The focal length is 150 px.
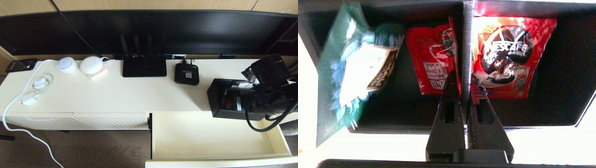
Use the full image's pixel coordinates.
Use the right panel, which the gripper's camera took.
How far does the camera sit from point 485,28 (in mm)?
153

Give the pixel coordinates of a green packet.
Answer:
[339,77]

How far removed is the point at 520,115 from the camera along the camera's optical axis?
0.526 feet

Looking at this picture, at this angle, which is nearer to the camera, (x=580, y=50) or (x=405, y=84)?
(x=580, y=50)

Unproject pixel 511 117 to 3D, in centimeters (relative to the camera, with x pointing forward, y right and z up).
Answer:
(15.7, 6.7, -3.6)

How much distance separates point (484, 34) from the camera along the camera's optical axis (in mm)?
155

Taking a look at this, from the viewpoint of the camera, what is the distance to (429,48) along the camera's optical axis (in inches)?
6.56

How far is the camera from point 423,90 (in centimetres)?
19.2

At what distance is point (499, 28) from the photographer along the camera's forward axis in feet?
0.505

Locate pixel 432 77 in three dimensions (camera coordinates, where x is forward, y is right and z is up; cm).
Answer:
(18.1, -1.8, 0.7)

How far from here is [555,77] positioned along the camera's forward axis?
168mm

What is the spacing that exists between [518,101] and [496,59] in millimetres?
60

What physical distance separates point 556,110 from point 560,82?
3.1cm

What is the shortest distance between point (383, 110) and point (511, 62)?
155 mm

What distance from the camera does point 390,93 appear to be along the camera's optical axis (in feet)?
0.629

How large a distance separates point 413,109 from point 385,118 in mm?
32
